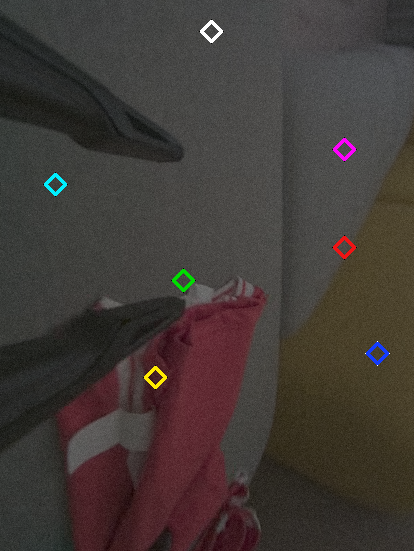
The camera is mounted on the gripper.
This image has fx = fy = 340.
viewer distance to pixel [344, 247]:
88.8 cm
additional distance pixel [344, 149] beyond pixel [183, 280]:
41.2 cm
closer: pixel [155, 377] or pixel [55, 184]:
pixel [55, 184]
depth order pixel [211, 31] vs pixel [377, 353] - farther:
pixel [377, 353]
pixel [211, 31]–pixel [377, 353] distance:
77.3 cm
